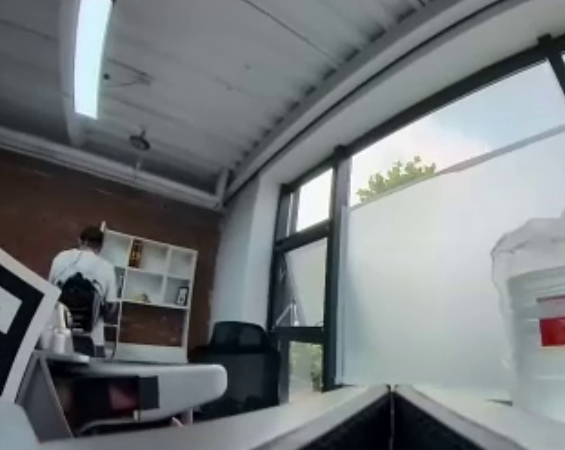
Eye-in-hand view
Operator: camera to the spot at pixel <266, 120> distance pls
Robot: It's about 2674 mm away.
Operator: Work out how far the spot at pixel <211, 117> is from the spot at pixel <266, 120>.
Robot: roughly 534 mm
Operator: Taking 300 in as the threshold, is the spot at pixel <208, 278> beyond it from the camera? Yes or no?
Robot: No
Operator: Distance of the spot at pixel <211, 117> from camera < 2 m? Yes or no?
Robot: No
